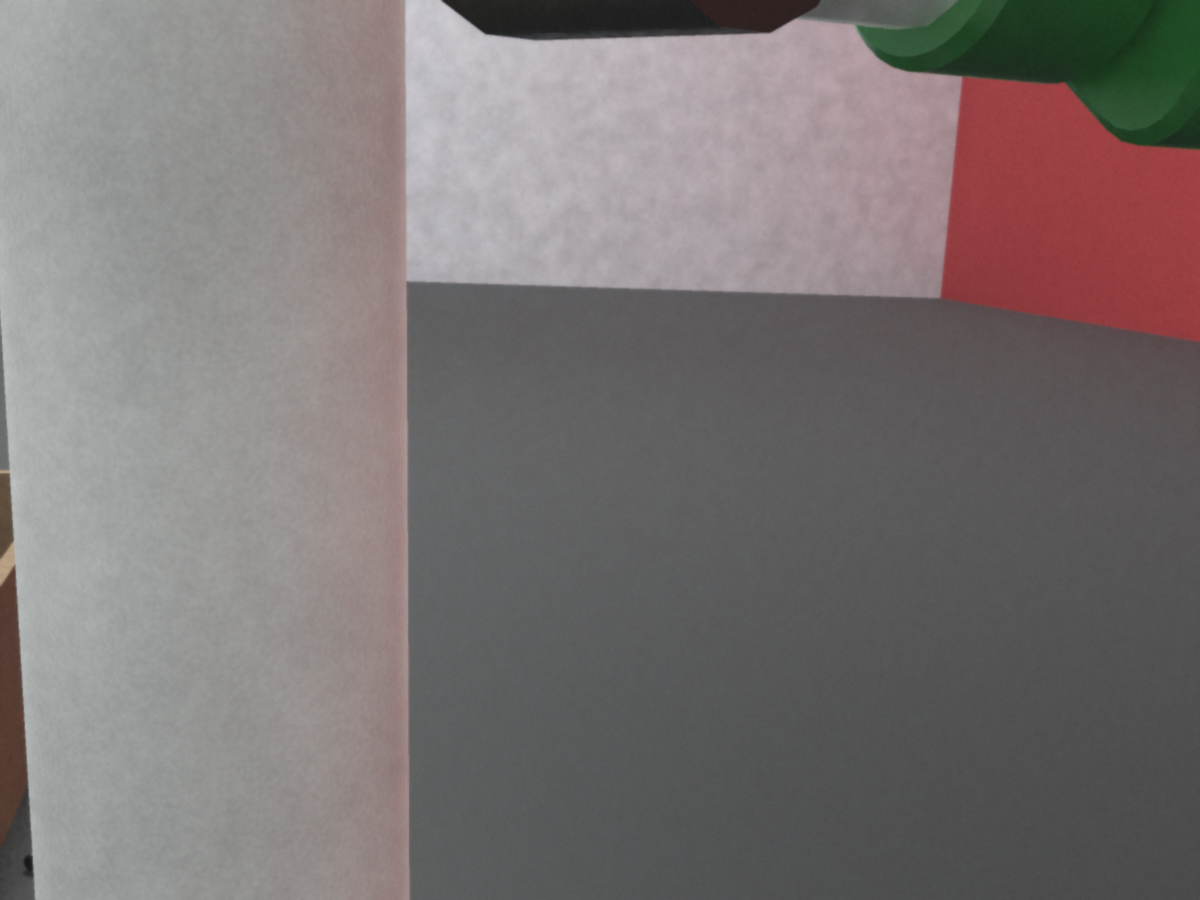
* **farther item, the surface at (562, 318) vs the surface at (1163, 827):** surface at (562, 318)
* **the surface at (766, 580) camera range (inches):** 49.1
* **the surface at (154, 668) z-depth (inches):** 6.7
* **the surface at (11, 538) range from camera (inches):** 35.9
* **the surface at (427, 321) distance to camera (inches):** 122.5
